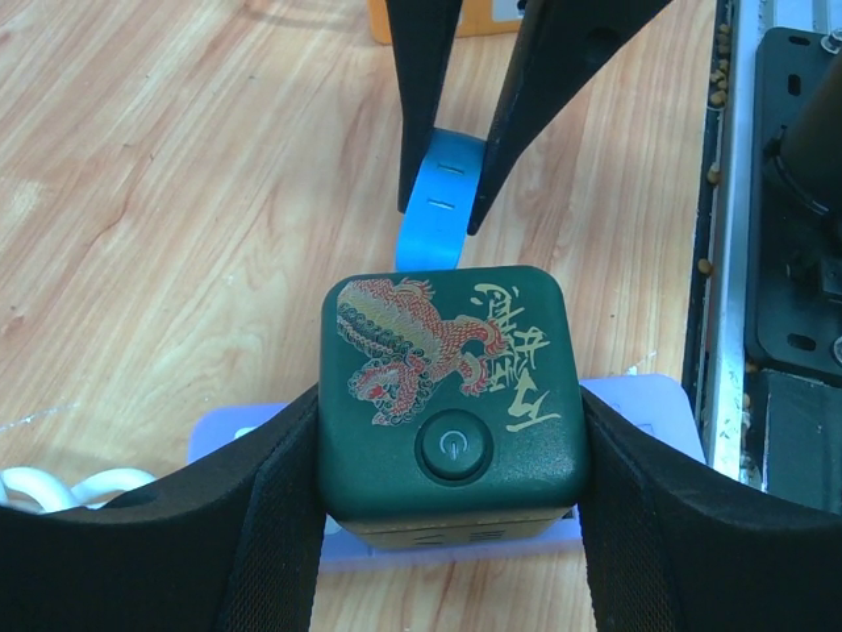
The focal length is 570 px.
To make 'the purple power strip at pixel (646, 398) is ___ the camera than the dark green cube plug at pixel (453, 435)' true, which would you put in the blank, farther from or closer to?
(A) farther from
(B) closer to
(A) farther from

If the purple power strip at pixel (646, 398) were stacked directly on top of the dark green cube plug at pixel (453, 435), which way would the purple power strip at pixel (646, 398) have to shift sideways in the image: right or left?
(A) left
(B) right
(A) left

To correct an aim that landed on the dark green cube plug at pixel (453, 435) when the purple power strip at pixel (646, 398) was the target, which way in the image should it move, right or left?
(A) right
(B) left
(A) right

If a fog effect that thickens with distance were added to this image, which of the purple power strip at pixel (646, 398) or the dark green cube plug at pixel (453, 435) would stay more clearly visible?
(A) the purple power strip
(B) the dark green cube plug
(B) the dark green cube plug

